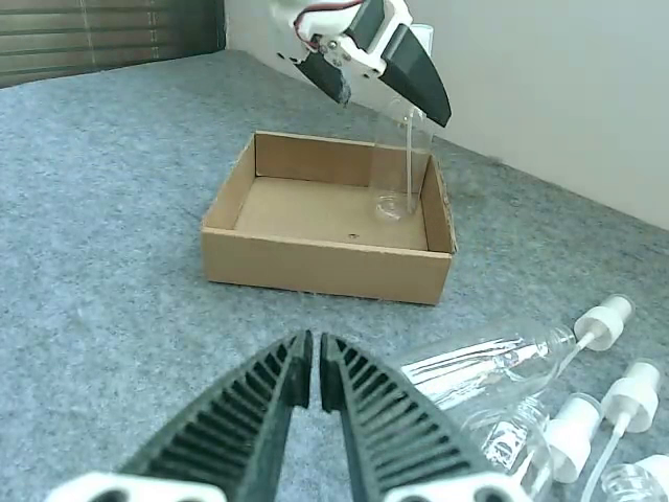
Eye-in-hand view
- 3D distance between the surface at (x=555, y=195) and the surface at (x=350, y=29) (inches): 11.3
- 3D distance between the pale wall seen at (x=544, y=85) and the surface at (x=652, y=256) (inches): 7.1
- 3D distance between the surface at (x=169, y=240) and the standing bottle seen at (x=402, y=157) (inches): 7.1
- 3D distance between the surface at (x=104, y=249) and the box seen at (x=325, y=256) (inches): 6.2
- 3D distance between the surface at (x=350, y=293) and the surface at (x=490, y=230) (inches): 5.9
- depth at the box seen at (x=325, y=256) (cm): 28.3
